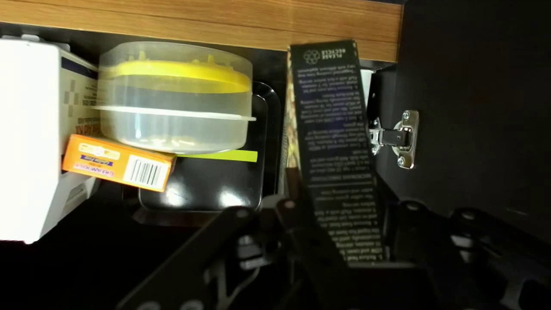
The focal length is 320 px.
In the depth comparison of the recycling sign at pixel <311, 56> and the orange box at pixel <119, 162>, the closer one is the recycling sign.
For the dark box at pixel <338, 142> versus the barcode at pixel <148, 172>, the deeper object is the barcode.
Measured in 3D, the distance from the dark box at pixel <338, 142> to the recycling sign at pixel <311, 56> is 2 inches.
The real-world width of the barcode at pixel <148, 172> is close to 1 inch.
